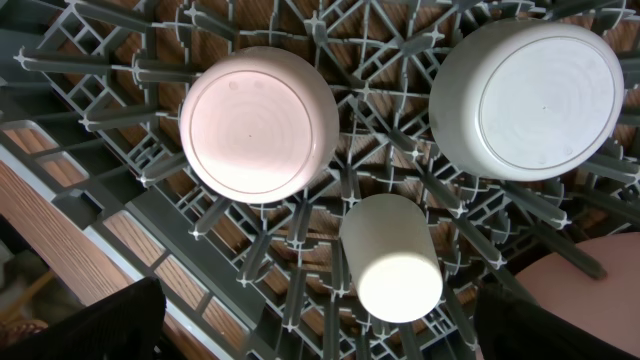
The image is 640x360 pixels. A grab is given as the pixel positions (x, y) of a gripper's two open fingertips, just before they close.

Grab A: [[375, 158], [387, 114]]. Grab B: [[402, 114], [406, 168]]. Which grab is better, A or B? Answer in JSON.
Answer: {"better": "B", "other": "misses"}

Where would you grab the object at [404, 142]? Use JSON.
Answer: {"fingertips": [[395, 154], [410, 129]]}

